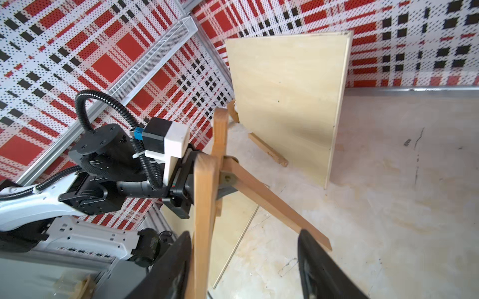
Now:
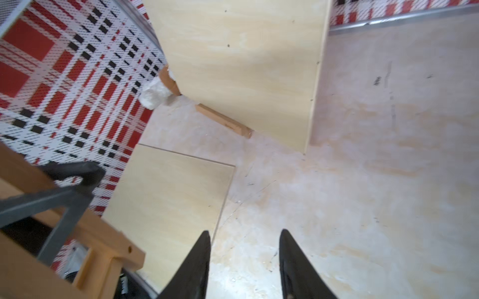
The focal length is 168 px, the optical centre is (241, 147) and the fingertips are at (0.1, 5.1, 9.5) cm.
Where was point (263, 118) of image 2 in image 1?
[296, 154]
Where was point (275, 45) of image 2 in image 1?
[307, 109]
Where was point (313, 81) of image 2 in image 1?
[331, 137]
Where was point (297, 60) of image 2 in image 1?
[321, 121]
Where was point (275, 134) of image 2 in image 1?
[304, 168]
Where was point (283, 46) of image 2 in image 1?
[313, 111]
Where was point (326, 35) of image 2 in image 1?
[339, 111]
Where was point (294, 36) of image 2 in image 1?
[320, 107]
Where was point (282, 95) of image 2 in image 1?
[310, 141]
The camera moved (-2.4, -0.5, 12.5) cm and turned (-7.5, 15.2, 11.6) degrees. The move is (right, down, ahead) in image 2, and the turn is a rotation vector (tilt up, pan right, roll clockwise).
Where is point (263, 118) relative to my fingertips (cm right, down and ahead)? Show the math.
In image 1: (296, 154)
Lens distortion: small
Corrected for the turn = (296, 154) rotated by (7.5, -15.2, -11.6) degrees = (248, 126)
Parallax in x = 248 - 263 = -15 px
Pixels from centre = 248 - 241 = 7 px
Depth = (focal length * move right - pixels from centre * move ahead) / parallax = (168 * (-2.4) - 7 * 12.5) / (-15) = (-403.2 - 87.5) / (-15) = -490.7 / (-15) = 32.7 cm
Right of the camera ≈ 4.4 cm
Down from the camera ≈ -5.2 cm
Offset = (right, down, depth) - fingertips = (4.4, -5.2, 32.7) - (0.1, 5.1, 9.5) = (4.3, -10.3, 23.2) cm
Between the fingers? no
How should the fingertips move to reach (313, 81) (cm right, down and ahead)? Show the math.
In image 1: (331, 137)
Lens distortion: small
Corrected for the turn = (331, 137) rotated by (7.5, -15.2, -11.6) degrees = (276, 104)
Parallax in x = 276 - 313 = -37 px
Pixels from centre = 276 - 241 = 35 px
Depth = (focal length * move right - pixels from centre * move ahead) / parallax = (168 * (-2.4) - 35 * 12.5) / (-37) = (-403.2 - 437.5) / (-37) = -840.7 / (-37) = 22.7 cm
Right of the camera ≈ 9.8 cm
Down from the camera ≈ -8.3 cm
Offset = (right, down, depth) - fingertips = (9.8, -8.3, 22.7) - (0.1, 5.1, 9.5) = (9.7, -13.4, 13.2) cm
Between the fingers? no
